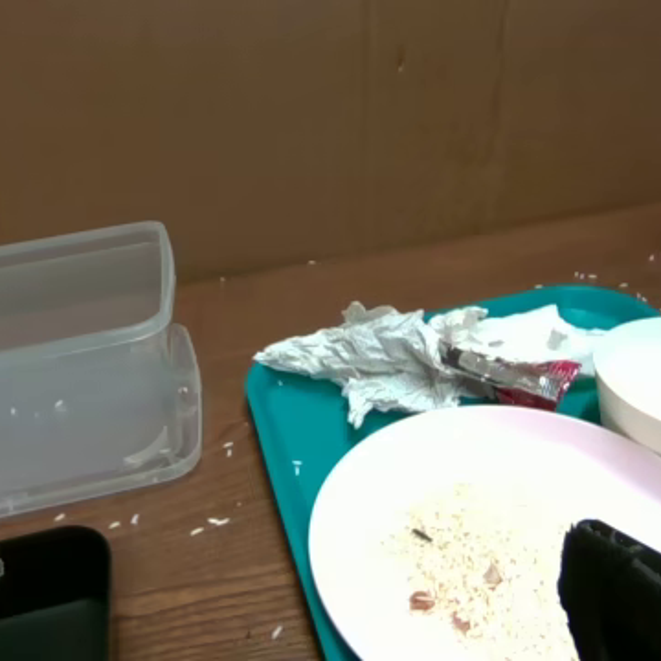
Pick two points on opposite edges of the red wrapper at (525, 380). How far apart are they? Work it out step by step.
True size ≈ 6.2 cm
Opposite edges: (460, 373), (569, 386)
Size in the image = √((569 − 460)² + (386 − 373)²) = 110 px
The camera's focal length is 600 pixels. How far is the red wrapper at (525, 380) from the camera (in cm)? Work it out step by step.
Distance from the camera = focal length × true size / size in the image = 600 × 6.2 / 110 = 33.8 cm
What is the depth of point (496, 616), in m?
0.25
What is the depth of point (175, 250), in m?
0.60
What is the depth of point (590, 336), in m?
0.42
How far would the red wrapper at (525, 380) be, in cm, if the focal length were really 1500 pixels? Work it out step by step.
Distance from the camera = focal length × true size / size in the image = 1500 × 6.2 / 110 = 84.5 cm
